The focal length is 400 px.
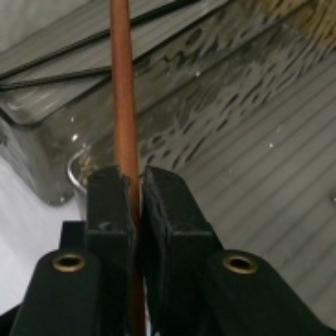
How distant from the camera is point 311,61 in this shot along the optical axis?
304mm

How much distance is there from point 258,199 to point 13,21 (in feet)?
0.750

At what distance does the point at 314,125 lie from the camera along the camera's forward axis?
28.2cm

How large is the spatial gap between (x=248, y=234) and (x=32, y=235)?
123mm

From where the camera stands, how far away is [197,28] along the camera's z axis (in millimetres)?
220

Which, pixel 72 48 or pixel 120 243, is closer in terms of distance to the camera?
pixel 120 243

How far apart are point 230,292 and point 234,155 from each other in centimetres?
20.3

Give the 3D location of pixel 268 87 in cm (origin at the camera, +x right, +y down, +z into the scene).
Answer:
(6.4, -5.3, 27.8)

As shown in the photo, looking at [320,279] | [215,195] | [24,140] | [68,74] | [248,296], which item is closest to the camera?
[248,296]

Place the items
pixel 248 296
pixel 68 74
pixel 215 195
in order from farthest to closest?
pixel 68 74, pixel 215 195, pixel 248 296

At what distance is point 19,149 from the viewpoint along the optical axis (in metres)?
0.193

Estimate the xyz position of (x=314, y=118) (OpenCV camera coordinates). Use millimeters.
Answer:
(95, -33, 286)

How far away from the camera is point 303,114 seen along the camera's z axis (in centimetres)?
28.7

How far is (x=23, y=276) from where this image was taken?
210mm

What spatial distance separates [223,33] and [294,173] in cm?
9.4

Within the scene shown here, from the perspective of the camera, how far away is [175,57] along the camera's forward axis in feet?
0.724

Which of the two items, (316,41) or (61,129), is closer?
(61,129)

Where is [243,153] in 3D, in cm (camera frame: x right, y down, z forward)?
(4.6, -0.9, 26.6)

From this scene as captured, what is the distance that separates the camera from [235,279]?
0.225 ft

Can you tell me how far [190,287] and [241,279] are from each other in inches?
0.48

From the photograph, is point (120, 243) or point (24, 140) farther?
point (24, 140)

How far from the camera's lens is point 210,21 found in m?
0.226

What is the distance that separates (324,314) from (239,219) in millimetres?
61
